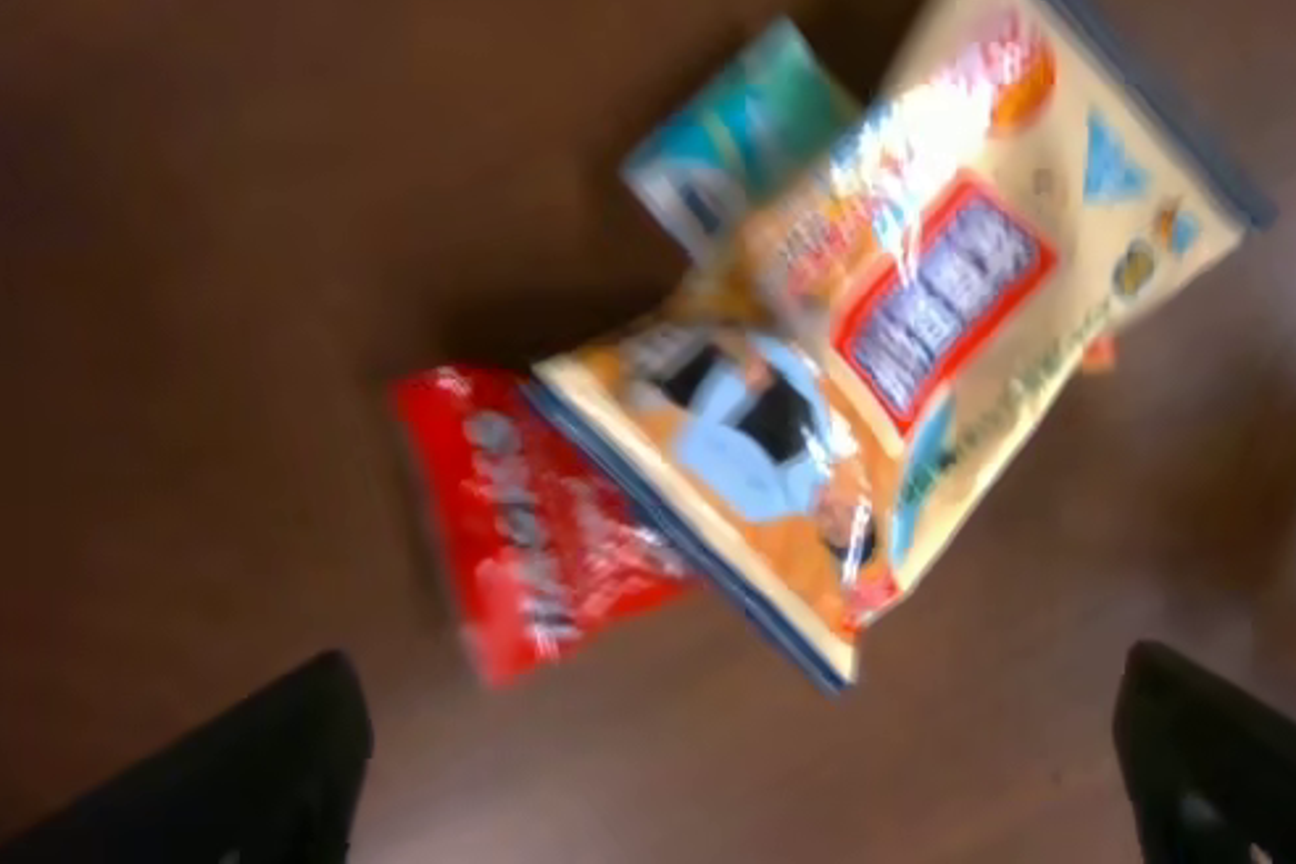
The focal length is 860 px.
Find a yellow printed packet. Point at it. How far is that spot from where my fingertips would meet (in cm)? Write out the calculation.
Where the fingertips would meet: pixel (739, 694), depth ≈ 9.5 cm
Yellow printed packet: pixel (807, 425), depth ≈ 25.2 cm
Forward = object depth − fingertip depth = 25.2 − 9.5 = 15.7 cm
Right of the fingertips ≈ 1.8 cm
Down from the fingertips ≈ -2.4 cm
Total distance = √(forward² + right² + down²) = √(15.7² + 1.8² + (-2.4)²) = 16.0 cm
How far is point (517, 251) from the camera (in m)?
0.32
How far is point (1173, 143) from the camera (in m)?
0.28
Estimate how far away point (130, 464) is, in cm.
33.4
